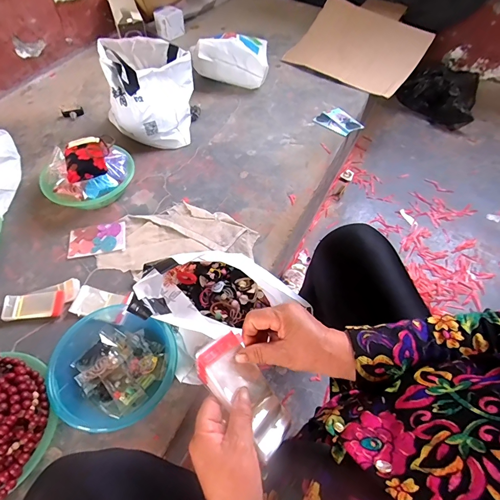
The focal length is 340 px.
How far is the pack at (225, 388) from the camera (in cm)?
36.1
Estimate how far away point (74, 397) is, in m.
0.61
